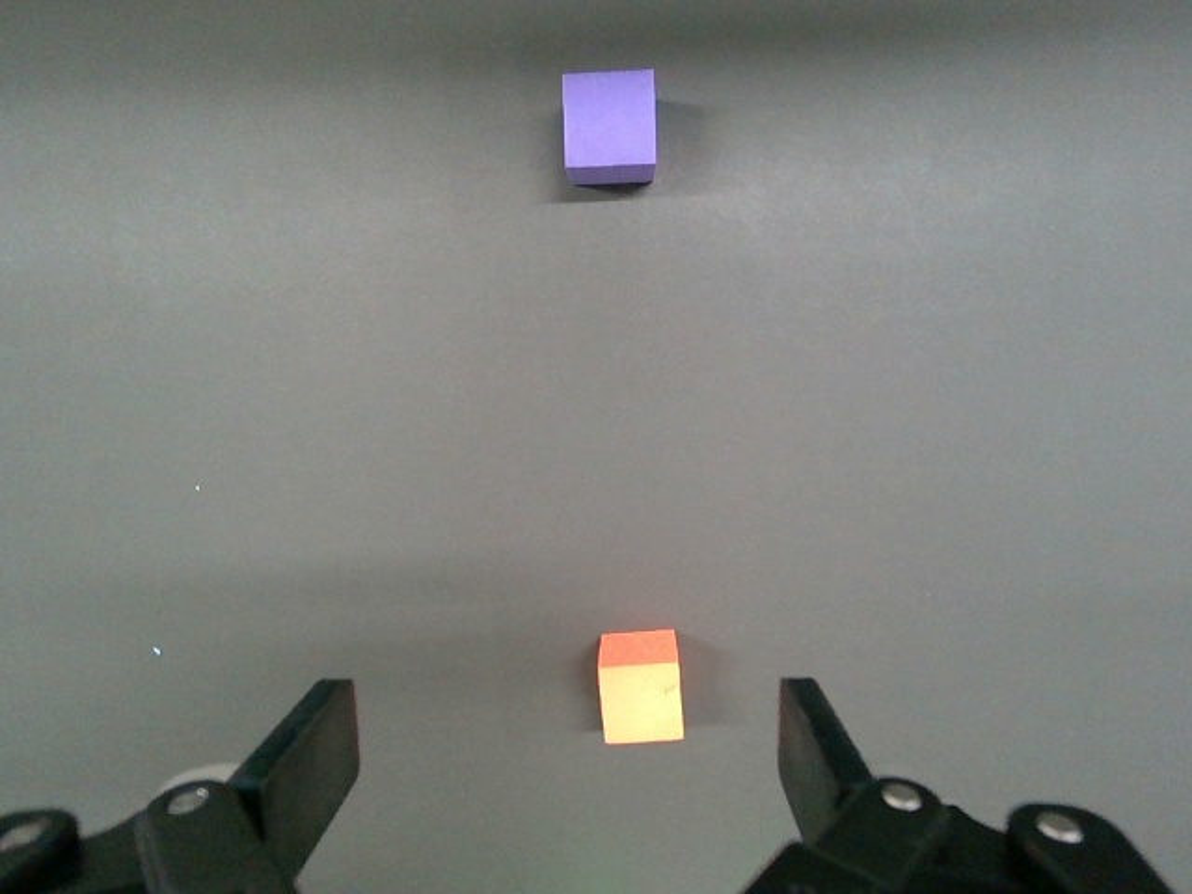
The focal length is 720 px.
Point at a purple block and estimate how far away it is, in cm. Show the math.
Pixel: (608, 125)
Edge pixels: (562, 129), (655, 127)
Span in pixels = √((655 - 562)² + (129 - 127)²) = 93 px
Actual span ≈ 6.2 cm
Distance from the camera = focal length · actual span / span in pixels = 720 · 6.2 / 93 = 48.0 cm
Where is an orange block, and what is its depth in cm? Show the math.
Pixel: (639, 686)
Edge pixels: (636, 632), (643, 742)
Span in pixels = √((643 - 636)² + (742 - 632)²) = 110 px
Actual span ≈ 8.3 cm
Distance from the camera = focal length · actual span / span in pixels = 720 · 8.3 / 110 = 54.3 cm
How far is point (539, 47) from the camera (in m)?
0.520
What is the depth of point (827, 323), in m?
0.544
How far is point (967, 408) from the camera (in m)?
0.550
